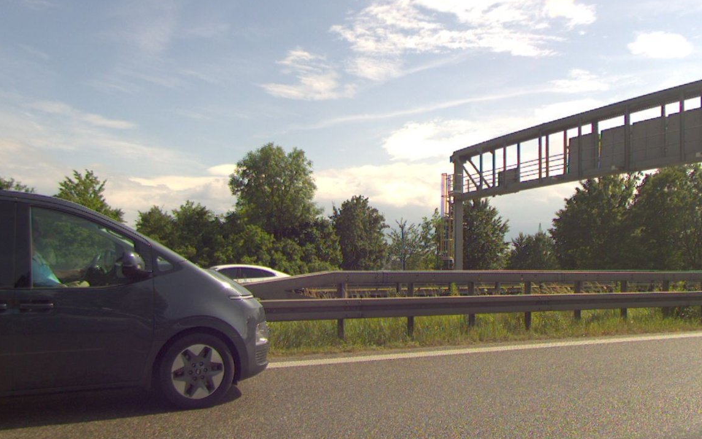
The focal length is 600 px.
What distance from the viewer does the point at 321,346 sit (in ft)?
29.3

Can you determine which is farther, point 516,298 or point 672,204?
point 672,204

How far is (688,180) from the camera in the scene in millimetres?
51116

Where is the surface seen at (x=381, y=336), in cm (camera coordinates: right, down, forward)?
(49, 181, 965)

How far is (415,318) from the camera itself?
1085cm

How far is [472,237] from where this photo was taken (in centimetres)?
5005

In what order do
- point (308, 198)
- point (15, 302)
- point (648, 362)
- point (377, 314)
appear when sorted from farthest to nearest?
point (308, 198) > point (377, 314) > point (648, 362) > point (15, 302)

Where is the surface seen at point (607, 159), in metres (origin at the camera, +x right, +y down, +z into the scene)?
(11.67, -2.59, 27.77)

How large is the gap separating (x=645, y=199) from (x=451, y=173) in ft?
72.3

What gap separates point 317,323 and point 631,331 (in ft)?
19.2

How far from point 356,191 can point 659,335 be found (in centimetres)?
4079

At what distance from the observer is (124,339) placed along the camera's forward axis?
5340 millimetres

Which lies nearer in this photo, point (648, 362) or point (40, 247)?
point (40, 247)

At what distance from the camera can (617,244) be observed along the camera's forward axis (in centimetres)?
4685

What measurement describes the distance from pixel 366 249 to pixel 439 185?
17.0 m

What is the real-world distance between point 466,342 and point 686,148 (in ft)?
59.9

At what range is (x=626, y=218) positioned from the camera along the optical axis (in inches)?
1866

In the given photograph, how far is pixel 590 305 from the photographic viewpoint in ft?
42.0

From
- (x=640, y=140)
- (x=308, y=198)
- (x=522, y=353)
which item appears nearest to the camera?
(x=522, y=353)

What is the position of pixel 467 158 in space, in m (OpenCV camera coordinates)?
(7.06, -3.55, 36.78)

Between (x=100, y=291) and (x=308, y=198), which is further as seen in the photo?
(x=308, y=198)

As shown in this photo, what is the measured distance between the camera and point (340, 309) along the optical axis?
9458mm

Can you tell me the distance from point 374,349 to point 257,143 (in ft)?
97.7
